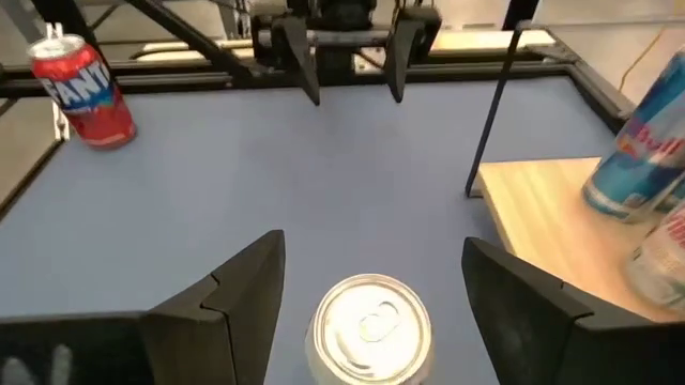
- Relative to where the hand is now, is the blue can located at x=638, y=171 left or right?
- I'd say right.
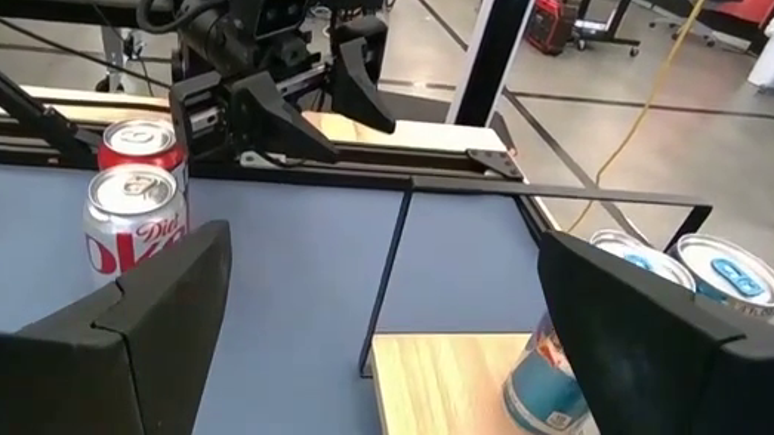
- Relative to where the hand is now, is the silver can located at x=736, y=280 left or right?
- I'd say right.
